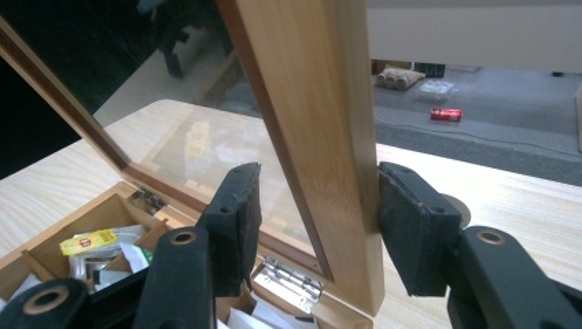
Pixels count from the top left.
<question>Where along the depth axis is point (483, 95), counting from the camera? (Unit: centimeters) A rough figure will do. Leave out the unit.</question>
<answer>164</answer>
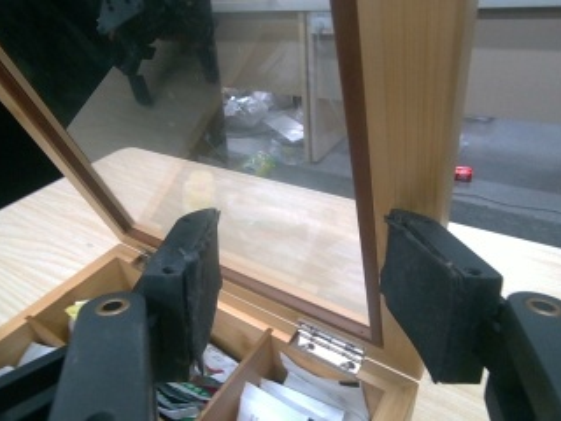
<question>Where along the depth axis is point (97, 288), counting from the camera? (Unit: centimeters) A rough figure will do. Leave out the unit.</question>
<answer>27</answer>
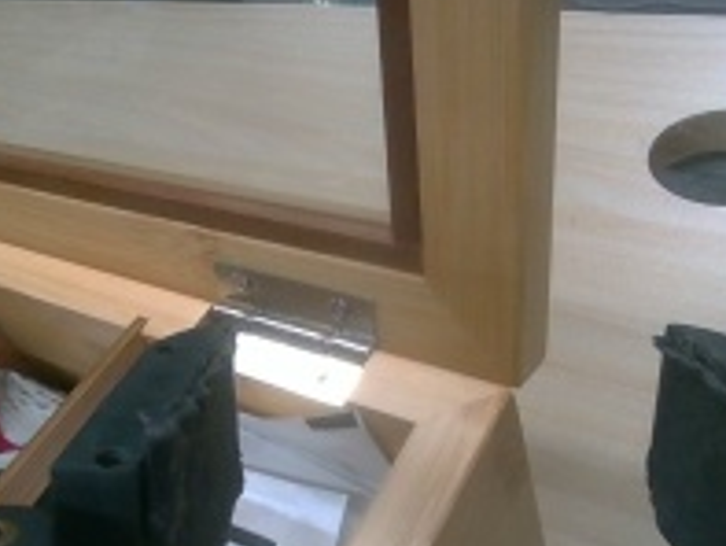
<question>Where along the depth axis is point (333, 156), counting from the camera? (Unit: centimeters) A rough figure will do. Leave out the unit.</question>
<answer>33</answer>
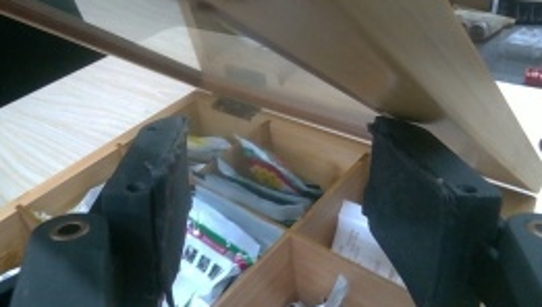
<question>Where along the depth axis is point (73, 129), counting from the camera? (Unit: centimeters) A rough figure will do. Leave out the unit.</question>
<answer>46</answer>
